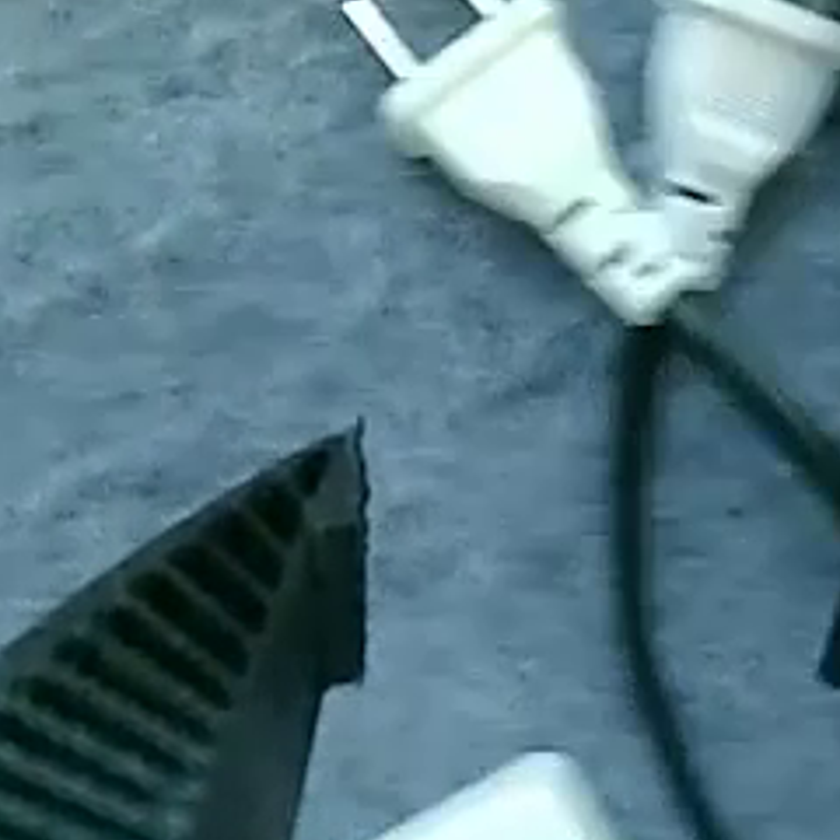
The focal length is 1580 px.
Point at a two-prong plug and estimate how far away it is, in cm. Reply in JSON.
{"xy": [505, 113], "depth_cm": 18.1}
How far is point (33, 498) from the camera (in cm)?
19.7
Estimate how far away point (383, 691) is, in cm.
18.8
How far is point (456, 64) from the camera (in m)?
0.18
